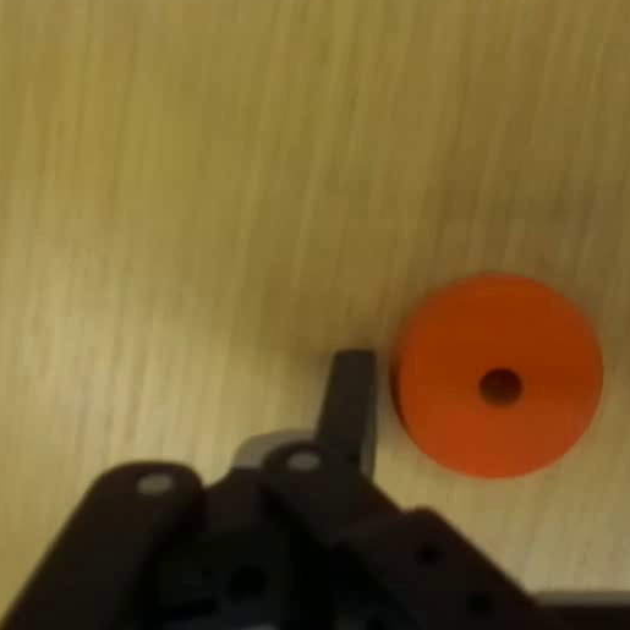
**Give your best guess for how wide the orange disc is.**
about 36 millimeters

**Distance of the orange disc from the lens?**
about 152 millimeters

